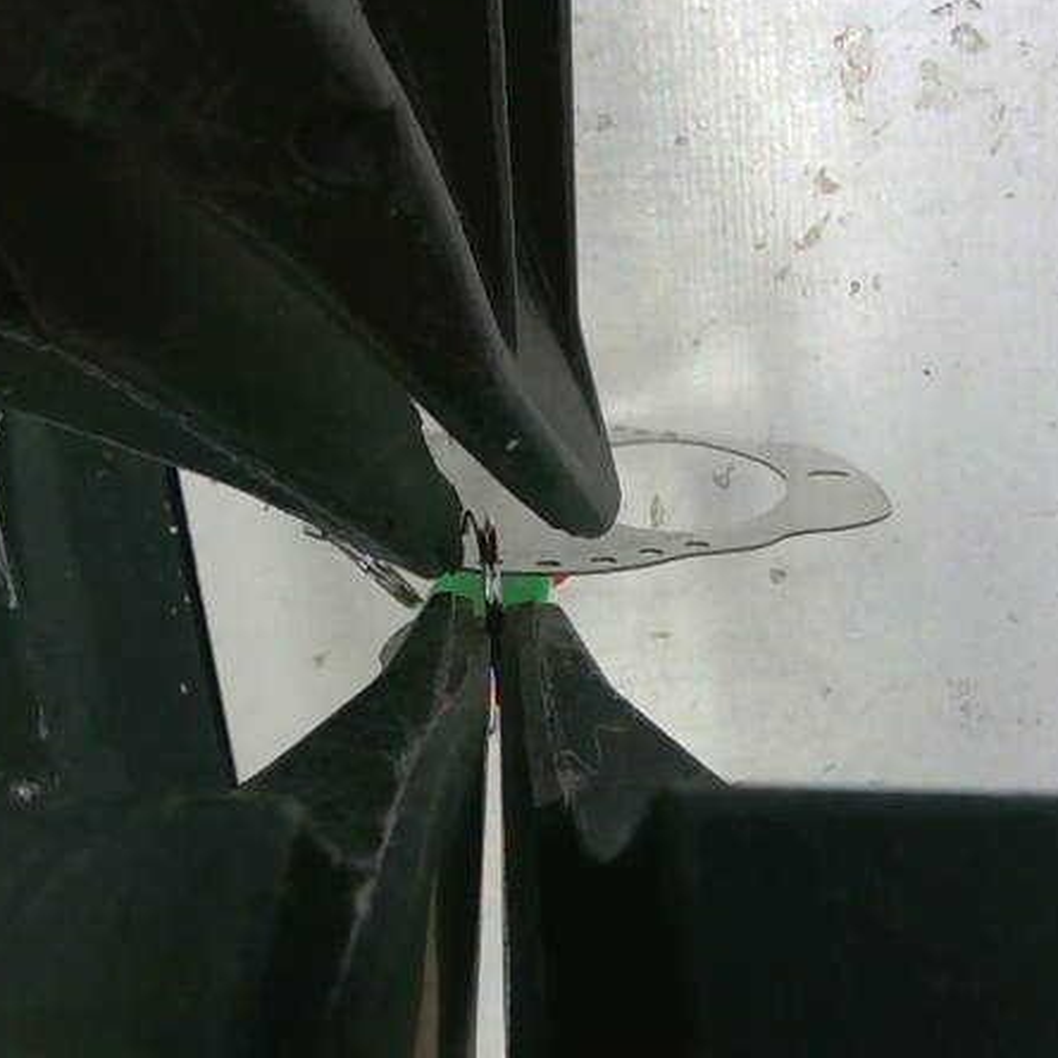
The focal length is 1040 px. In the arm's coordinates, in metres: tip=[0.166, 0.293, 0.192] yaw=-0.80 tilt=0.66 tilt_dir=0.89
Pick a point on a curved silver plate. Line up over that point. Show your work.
Curved silver plate: pixel (835, 499)
Spot straight below the gripper: (554, 414)
Error right in the image ≈ 0.090 m
Error up in the image ≈ -0.026 m
Image right, in the arm's axes = (cos(yaw), sin(yaw)) = (cos(-0.80), sin(-0.80)) = (0.697, -0.717)
Image up, in the arm's axes = (-sin(yaw), cos(yaw)) = (0.717, 0.697)
Move = error right × image right + error up × image up = 0.090 × (0.697, -0.717) + (-0.026) × (0.717, 0.697) = (0.044, -0.083) m
Goal = tip + move = (0.166, 0.293) + (0.044, -0.083) = (0.210, 0.210) m
Length of the move = √(0.044² + (-0.083)²) = 0.094 m
Lined up to begin with (within 0.02 m)? 0.094 ≥ 0.02, so no
